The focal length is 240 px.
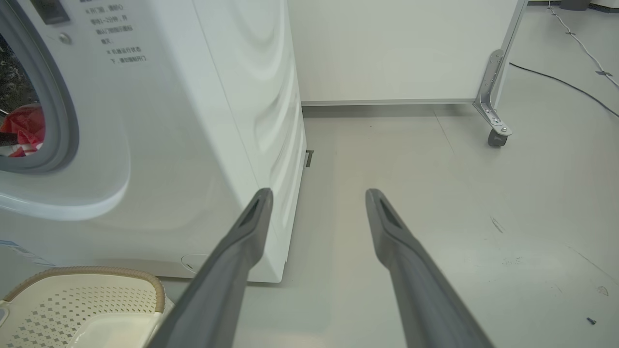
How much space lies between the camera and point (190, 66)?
7.51 inches

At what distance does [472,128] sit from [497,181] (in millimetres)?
259

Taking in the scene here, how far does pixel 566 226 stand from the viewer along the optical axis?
50.3 cm

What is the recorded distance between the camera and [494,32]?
636 mm

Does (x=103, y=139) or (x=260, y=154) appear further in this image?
(x=260, y=154)

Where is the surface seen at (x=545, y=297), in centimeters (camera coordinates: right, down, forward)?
(44.1, 20.6, 40.9)

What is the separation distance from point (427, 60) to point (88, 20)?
79.9 cm

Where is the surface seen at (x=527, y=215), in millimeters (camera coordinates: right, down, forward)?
(523, 69, 538)

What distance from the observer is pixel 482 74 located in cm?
72.1

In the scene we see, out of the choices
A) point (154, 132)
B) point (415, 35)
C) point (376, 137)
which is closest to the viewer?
point (154, 132)

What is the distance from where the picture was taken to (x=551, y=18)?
1725 mm

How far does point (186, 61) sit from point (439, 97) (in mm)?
829

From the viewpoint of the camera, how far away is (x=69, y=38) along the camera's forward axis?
18.4 cm

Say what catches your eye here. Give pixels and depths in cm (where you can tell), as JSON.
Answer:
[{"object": "dark cable", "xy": [584, 92]}, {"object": "caster", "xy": [495, 137], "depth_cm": 68.8}]

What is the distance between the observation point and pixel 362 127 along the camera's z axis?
0.86 meters

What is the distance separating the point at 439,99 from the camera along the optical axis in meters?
0.79

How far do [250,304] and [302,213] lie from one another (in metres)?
0.24

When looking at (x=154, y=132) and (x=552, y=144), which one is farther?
(x=552, y=144)
